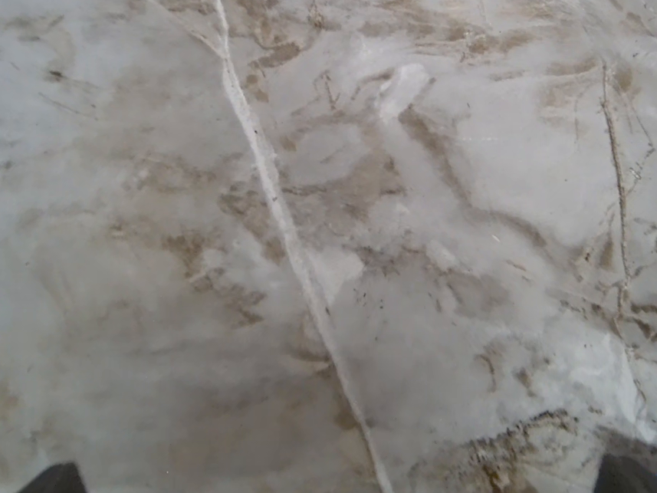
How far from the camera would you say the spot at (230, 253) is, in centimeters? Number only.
17.0

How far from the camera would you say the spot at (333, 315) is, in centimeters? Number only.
17.1

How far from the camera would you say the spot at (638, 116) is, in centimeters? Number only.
21.6

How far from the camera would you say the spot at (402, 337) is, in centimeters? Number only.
17.3

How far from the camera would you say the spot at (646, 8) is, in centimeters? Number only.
23.5

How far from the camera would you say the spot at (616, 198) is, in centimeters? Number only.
20.2

